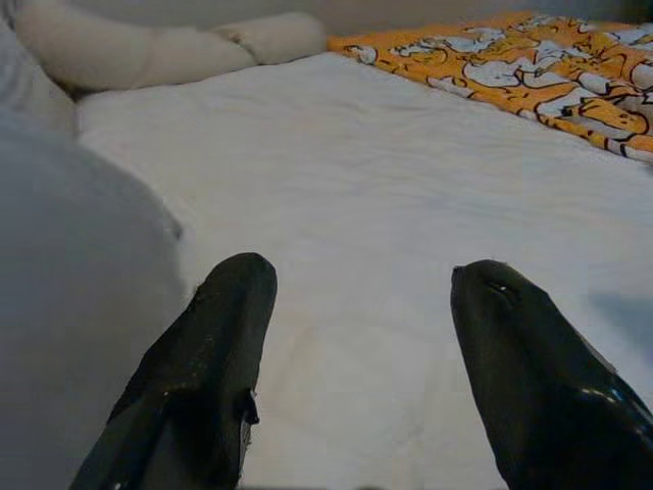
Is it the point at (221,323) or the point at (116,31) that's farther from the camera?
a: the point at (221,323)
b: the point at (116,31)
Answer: b
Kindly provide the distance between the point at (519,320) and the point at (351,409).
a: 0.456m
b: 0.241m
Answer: b
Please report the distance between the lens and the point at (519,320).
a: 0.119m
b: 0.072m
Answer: b
